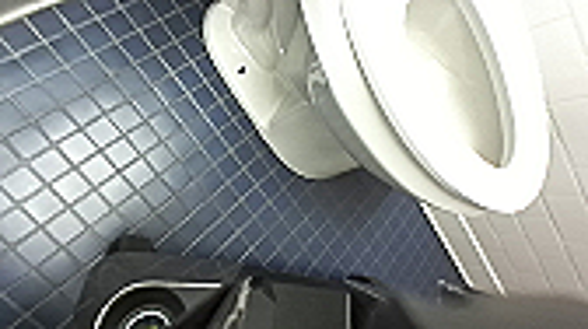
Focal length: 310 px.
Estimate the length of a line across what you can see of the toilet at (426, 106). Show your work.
Actual size ≈ 56.3 cm
Endpoints: (243, 106), (544, 106)
Apparent size = 544 − 243 = 301 px
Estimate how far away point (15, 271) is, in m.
0.523
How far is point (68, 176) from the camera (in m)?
0.573
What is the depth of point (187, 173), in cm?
67.7
